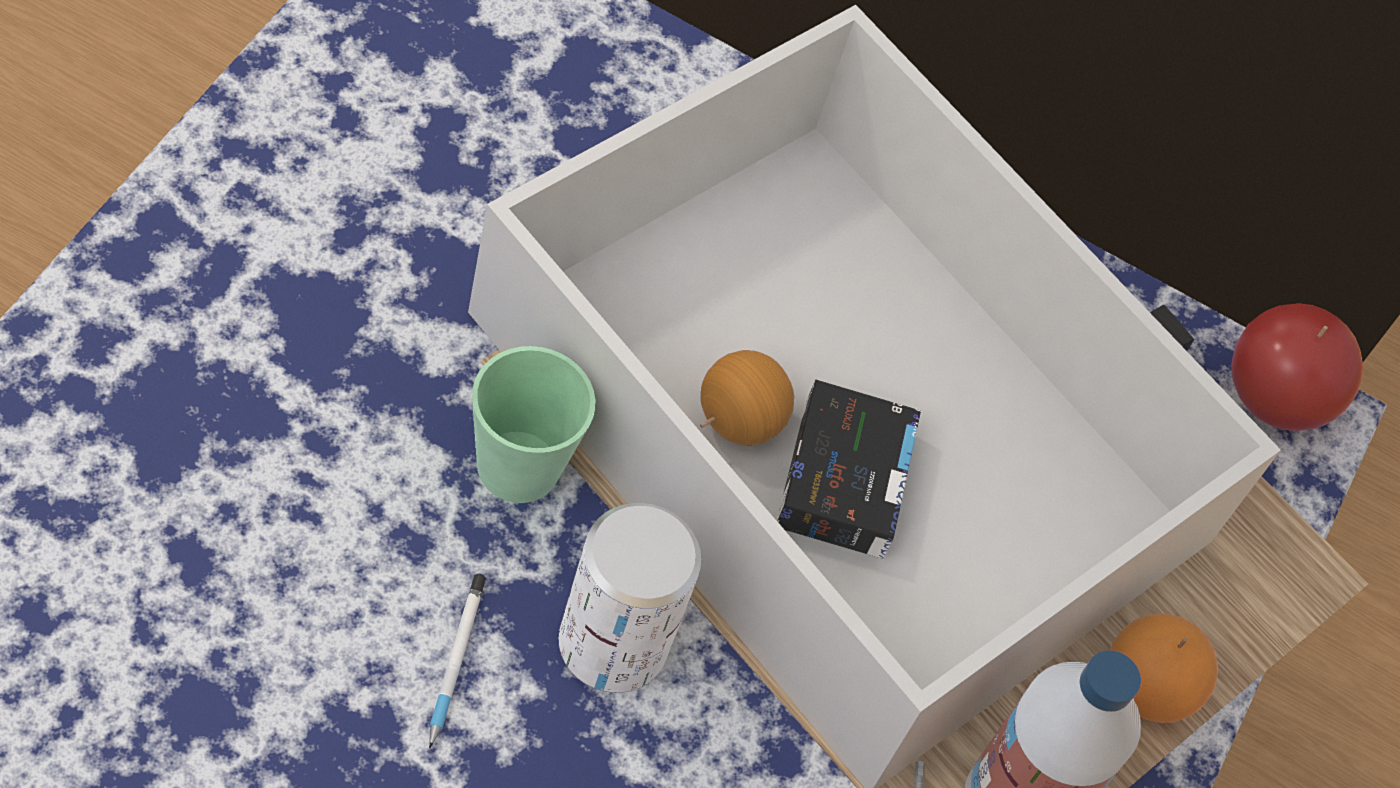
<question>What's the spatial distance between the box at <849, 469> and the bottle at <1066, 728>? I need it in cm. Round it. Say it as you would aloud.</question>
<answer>twenty-six centimetres</answer>
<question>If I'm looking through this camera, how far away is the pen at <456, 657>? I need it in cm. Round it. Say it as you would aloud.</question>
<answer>one hundred forty-four centimetres</answer>
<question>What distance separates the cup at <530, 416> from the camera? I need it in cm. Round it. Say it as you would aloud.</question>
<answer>one hundred fifty-two centimetres</answer>
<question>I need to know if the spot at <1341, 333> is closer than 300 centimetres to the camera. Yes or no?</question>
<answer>yes</answer>
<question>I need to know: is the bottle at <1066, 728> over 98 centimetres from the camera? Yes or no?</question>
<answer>yes</answer>
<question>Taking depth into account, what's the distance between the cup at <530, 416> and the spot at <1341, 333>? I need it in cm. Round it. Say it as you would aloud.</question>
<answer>fifty-three centimetres</answer>
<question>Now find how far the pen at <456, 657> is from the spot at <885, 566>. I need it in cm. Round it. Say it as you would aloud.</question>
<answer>twenty-eight centimetres</answer>
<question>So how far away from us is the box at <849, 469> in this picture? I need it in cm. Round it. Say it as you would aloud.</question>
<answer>one hundred fifty-two centimetres</answer>
